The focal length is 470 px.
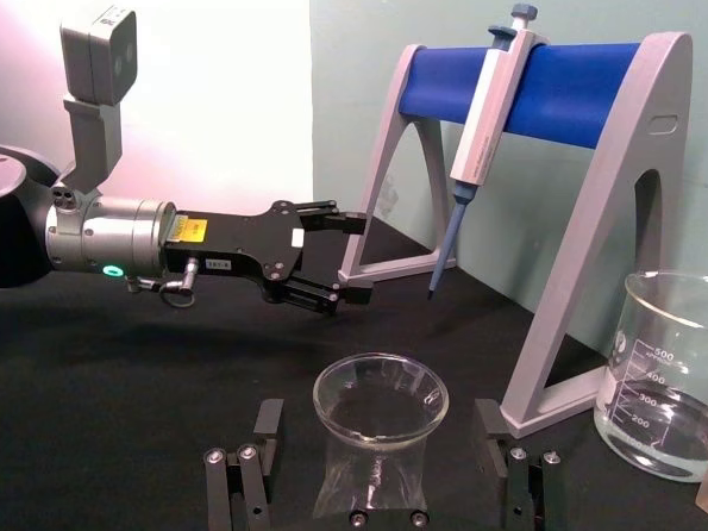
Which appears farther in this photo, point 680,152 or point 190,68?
point 190,68

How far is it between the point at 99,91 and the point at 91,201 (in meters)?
0.101

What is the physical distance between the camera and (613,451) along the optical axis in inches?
13.07

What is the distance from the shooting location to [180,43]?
88.5 cm

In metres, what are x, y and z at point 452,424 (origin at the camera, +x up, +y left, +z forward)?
(-0.120, -0.075, 0.353)

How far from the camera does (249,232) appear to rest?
1.132ft

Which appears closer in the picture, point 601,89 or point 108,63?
point 108,63

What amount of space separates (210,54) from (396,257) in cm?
58.1

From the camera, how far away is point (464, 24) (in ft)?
1.809

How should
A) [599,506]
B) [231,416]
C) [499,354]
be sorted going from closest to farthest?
[599,506] → [231,416] → [499,354]

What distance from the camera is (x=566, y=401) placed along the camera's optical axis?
359 millimetres

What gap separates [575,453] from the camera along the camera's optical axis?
0.330 meters

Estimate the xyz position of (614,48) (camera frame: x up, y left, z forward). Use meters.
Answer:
(0.142, -0.170, 0.301)

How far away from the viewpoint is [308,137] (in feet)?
3.417

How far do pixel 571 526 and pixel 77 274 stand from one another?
1.888ft

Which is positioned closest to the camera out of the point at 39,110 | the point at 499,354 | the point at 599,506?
the point at 599,506

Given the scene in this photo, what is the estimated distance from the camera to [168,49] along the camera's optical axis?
2.894 ft

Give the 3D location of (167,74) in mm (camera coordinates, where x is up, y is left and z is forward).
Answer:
(369, 360, 899)

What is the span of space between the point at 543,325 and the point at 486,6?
1.250 feet

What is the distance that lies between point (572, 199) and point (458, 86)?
159 mm

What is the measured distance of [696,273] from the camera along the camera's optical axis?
1.179ft

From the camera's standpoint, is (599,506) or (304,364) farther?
(304,364)

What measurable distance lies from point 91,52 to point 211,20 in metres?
0.764
